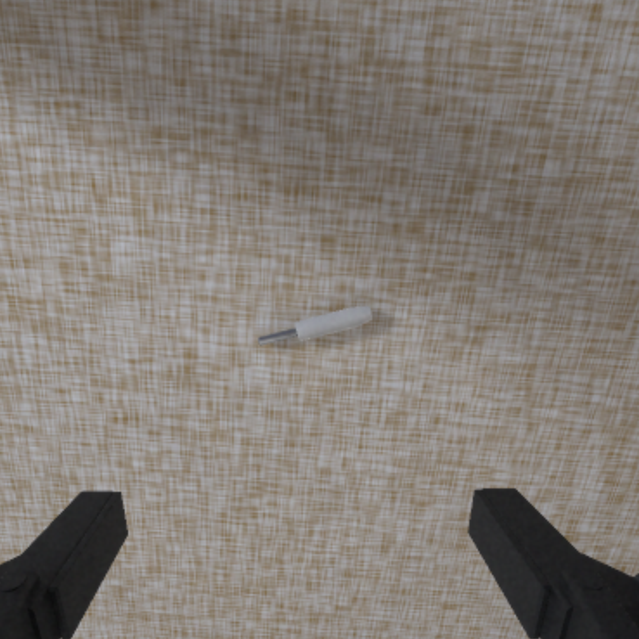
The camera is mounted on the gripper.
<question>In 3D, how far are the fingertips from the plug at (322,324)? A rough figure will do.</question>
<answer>about 0.09 m</answer>
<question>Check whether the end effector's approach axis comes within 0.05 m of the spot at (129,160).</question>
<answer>no</answer>
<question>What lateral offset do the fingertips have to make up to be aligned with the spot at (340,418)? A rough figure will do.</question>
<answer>0.02 m to the right</answer>
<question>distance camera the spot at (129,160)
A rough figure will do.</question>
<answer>about 0.17 m</answer>
